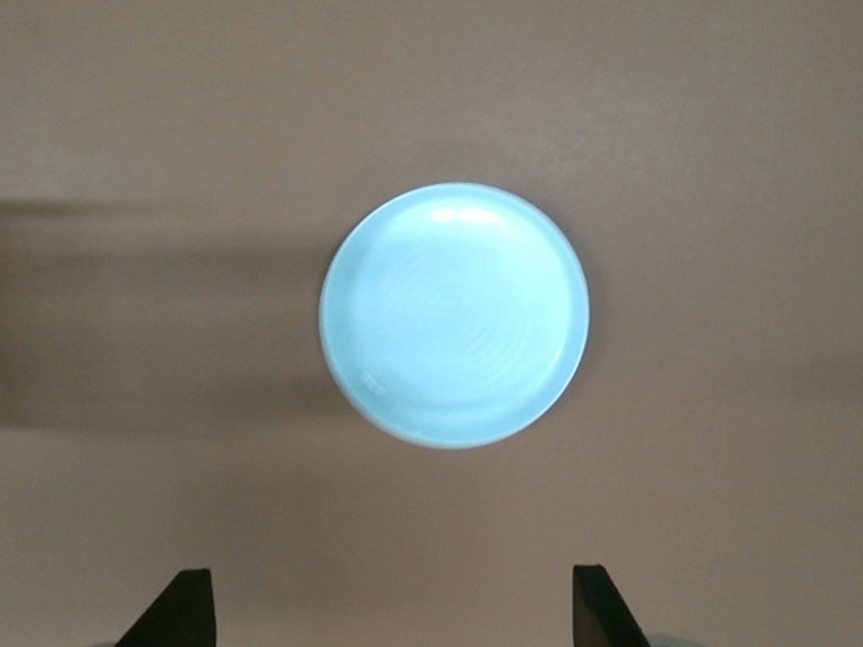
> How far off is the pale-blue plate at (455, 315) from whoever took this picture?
43.3 centimeters.
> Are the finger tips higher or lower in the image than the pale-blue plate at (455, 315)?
Lower.
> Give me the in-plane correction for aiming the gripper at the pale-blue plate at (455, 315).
Right 2.9 centimeters, then up 5.7 centimeters.
